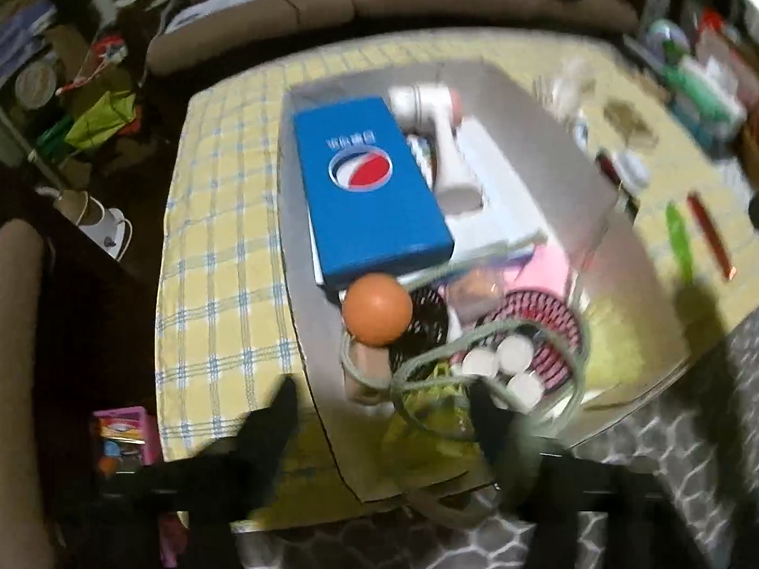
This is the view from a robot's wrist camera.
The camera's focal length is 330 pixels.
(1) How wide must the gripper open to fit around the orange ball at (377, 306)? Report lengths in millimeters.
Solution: roughly 37 millimeters
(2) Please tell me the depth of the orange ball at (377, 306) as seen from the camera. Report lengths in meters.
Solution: roughly 0.169 meters
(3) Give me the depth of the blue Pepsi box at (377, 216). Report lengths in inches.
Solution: roughly 7.5 inches
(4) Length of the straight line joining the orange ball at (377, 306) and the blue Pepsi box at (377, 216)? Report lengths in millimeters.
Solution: roughly 56 millimeters
